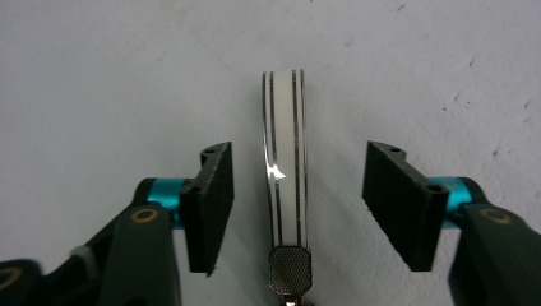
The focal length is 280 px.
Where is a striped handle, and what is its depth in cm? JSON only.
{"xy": [285, 158], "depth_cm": 11.0}
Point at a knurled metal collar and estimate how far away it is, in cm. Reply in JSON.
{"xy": [289, 264], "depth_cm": 10.3}
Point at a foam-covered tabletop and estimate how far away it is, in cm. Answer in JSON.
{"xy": [96, 77], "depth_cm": 14.3}
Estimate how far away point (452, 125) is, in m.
0.120
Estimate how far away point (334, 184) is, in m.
0.119
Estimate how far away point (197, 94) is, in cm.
13.5
